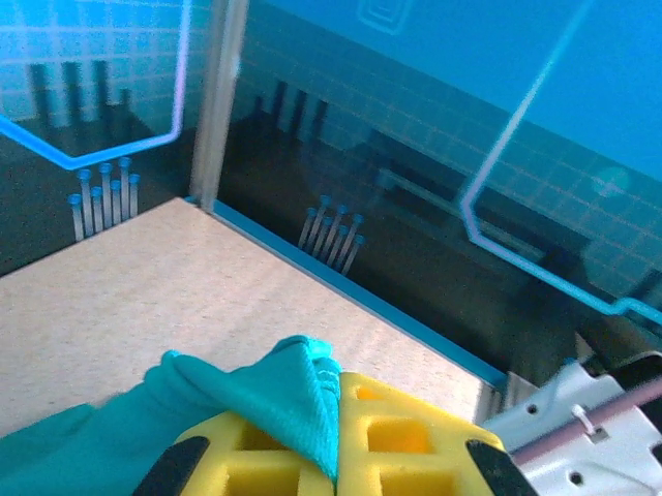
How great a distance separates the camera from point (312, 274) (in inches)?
31.58

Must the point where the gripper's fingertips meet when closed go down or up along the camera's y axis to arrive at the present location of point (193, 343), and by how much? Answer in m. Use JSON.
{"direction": "down", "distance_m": 0.108}

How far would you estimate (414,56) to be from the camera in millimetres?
589

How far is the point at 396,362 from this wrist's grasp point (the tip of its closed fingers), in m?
0.621

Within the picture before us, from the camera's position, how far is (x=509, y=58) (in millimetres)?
536

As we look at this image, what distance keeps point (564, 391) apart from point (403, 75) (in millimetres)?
520

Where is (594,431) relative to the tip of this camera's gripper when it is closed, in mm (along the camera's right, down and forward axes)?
(130, 57, 105)

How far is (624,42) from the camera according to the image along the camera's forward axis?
475 millimetres

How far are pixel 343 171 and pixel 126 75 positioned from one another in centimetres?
37.4

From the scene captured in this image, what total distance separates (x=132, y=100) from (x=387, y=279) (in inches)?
21.11

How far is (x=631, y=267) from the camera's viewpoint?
0.576 m

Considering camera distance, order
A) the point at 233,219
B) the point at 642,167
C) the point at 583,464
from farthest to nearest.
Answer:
the point at 233,219 → the point at 642,167 → the point at 583,464

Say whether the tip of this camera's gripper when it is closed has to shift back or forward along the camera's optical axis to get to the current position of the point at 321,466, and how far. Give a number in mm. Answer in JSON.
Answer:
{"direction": "back", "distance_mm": 37}

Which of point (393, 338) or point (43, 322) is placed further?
point (393, 338)

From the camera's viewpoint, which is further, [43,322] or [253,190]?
[253,190]

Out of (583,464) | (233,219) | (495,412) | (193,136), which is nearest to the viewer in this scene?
(583,464)

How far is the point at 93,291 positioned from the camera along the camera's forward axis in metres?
0.608

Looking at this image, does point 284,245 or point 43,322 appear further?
point 284,245

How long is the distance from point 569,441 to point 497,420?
0.036m

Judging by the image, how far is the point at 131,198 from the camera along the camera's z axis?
73.7 cm

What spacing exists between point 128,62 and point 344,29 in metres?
0.328

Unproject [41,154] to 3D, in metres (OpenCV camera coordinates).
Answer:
(-0.396, -0.128, 0.546)

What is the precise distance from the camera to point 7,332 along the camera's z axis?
521mm

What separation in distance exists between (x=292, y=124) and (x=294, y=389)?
70.6 cm

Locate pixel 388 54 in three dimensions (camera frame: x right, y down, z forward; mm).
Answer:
(87, -292, 605)

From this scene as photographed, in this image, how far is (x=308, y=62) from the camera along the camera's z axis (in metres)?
0.670

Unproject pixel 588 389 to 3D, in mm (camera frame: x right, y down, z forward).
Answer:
(134, 74, 208)
